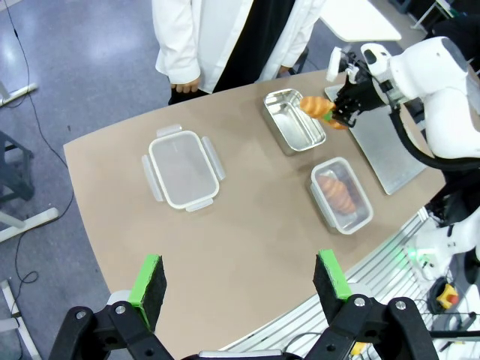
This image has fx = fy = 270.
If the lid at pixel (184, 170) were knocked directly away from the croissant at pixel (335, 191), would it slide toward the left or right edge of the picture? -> Left
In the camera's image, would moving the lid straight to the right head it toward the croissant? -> Yes
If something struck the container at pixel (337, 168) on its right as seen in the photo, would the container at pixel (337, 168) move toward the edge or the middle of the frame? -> The middle
